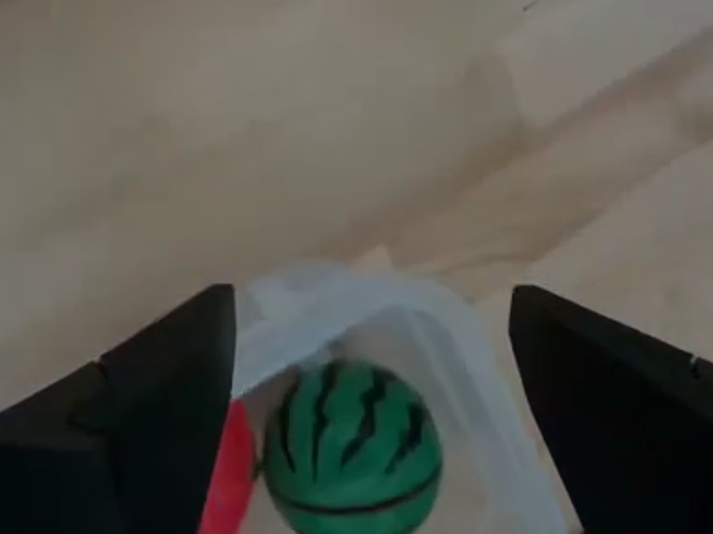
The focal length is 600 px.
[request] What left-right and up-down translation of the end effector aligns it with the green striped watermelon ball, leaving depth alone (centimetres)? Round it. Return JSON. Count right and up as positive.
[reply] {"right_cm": 0, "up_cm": -7}
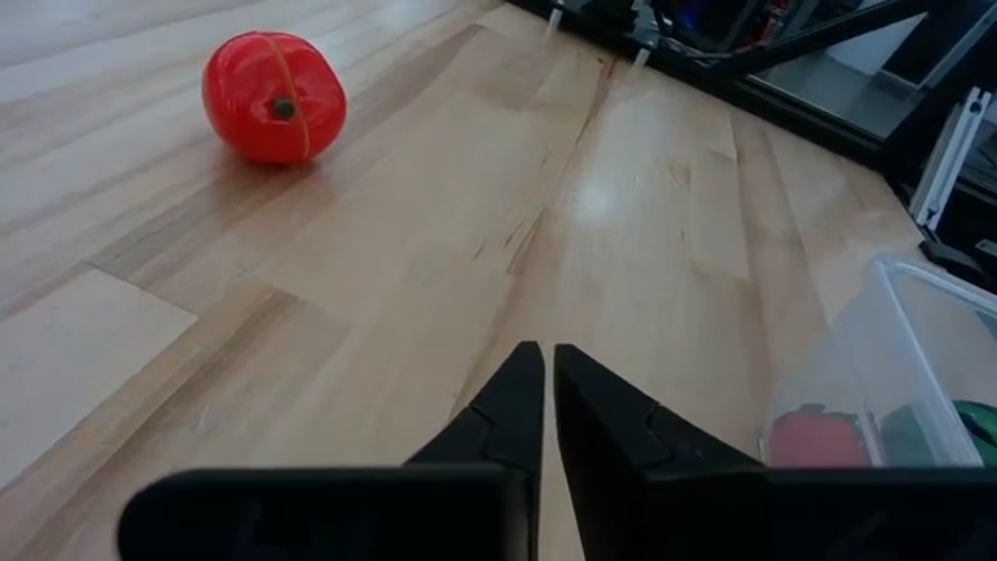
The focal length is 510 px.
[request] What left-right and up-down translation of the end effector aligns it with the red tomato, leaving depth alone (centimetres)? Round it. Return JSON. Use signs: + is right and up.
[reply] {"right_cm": -11, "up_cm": 6}
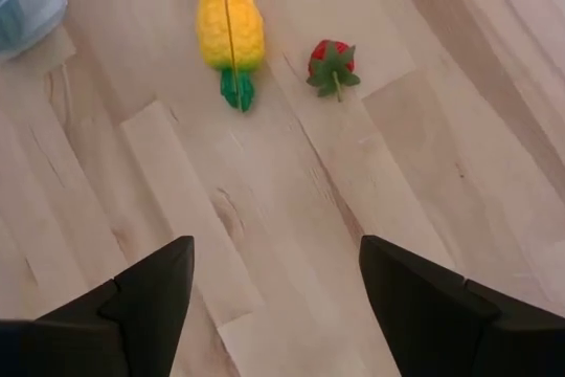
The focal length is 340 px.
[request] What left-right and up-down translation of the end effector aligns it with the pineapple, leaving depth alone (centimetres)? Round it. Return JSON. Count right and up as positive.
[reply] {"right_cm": -2, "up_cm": 7}
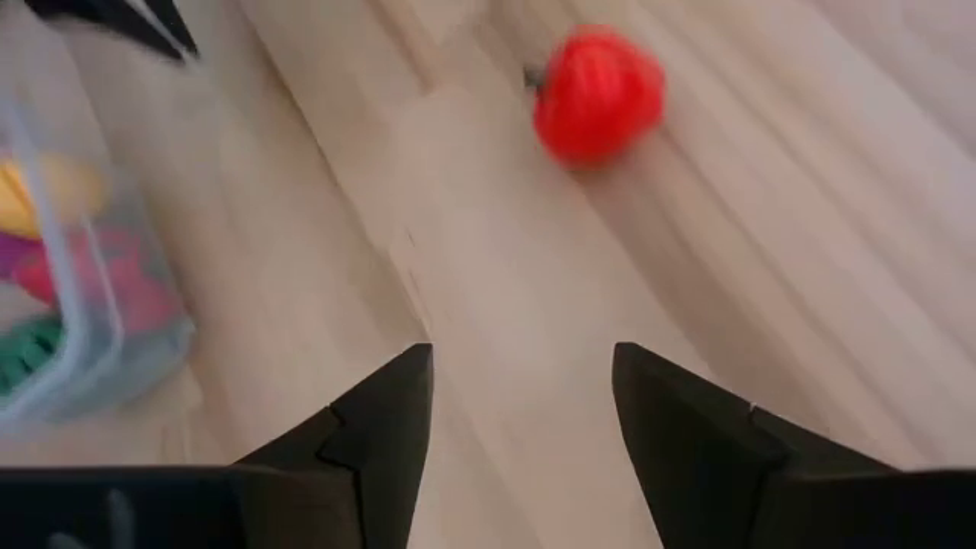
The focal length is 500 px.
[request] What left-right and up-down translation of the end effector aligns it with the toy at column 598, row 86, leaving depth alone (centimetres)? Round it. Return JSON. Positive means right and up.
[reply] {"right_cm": 4, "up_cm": 6}
